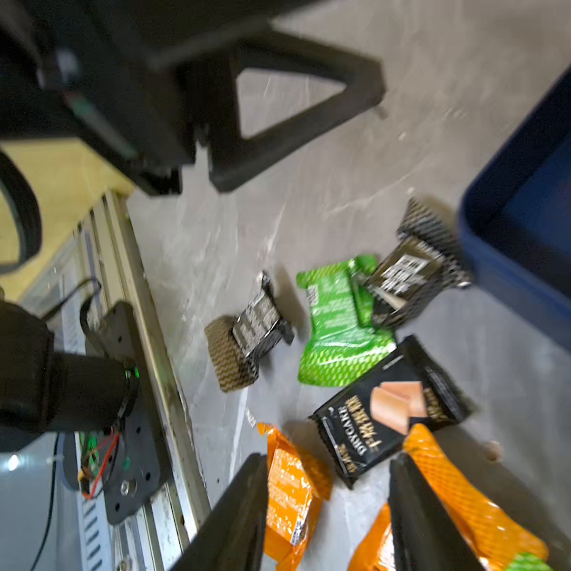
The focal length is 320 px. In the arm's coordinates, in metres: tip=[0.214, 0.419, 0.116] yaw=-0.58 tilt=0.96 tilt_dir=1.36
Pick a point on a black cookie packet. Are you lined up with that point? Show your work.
Black cookie packet: at (406, 391)
Where the gripper would land if it went straight down: (410, 453)
Gap right in the picture ≈ 0.004 m
Gap up in the picture ≈ 0.030 m
Picture right, in the arm's axes = (cos(yaw), sin(yaw)) = (cos(-0.58), sin(-0.58)) = (0.836, -0.548)
Picture up, in the arm's axes = (-sin(yaw), cos(yaw)) = (0.548, 0.836)
Move = gap right × picture right + gap up × picture up = 0.004 × (0.836, -0.548) + 0.030 × (0.548, 0.836) = (0.020, 0.023) m
Goal = tip + move = (0.214, 0.419) + (0.020, 0.023) = (0.234, 0.442) m
Length of the move = √(0.020² + 0.023²) = 0.030 m
Lined up (within 0.02 m)? 0.030 ≥ 0.02, so no
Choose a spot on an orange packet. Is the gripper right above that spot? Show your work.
Orange packet: at (298, 474)
Where the gripper would land if it went straight down: (410, 453)
Gap right in the picture ≈ -0.063 m
Gap up in the picture ≈ -0.011 m
Picture right, in the arm's axes = (cos(yaw), sin(yaw)) = (cos(-0.58), sin(-0.58)) = (0.836, -0.548)
Picture up, in the arm's axes = (-sin(yaw), cos(yaw)) = (0.548, 0.836)
Move = gap right × picture right + gap up × picture up = -0.063 × (0.836, -0.548) + (-0.011) × (0.548, 0.836) = (-0.059, 0.025) m
Goal = tip + move = (0.214, 0.419) + (-0.059, 0.025) = (0.155, 0.444) m
Length of the move = √((-0.059)² + 0.025²) = 0.064 m
Lined up (within 0.02 m)? 0.064 ≥ 0.02, so no
